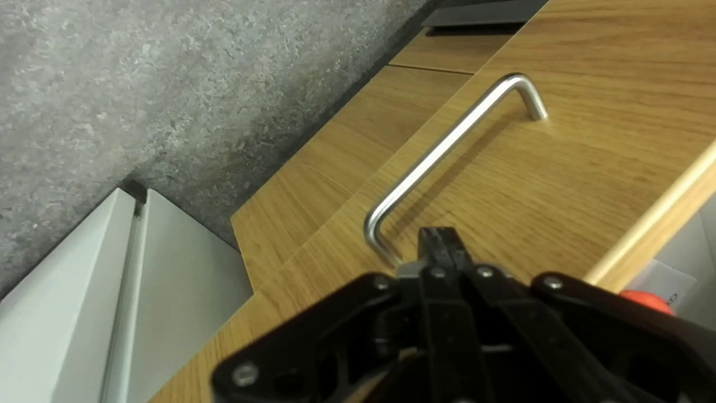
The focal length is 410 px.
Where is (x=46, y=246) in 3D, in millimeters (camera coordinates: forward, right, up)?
(845, -643, -91)

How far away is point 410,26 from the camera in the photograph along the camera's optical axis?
968 mm

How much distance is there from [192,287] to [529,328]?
67.4cm

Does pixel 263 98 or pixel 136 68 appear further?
pixel 263 98

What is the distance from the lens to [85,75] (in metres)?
0.76

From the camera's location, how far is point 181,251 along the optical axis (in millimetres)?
758

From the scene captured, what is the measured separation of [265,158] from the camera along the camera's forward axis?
0.95m

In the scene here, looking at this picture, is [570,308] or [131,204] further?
[131,204]

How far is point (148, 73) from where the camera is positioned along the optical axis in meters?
0.80

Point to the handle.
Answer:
(442, 151)

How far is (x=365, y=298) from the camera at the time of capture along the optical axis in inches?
4.46

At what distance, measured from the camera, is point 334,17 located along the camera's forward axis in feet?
2.94

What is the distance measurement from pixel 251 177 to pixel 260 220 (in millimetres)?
211

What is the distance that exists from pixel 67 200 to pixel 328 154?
1.768 feet

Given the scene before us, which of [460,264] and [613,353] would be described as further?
[460,264]

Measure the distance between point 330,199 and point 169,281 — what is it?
0.918 feet

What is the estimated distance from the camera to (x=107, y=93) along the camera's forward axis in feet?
2.58

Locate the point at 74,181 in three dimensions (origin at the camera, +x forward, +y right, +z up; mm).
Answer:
(820, -569, 42)
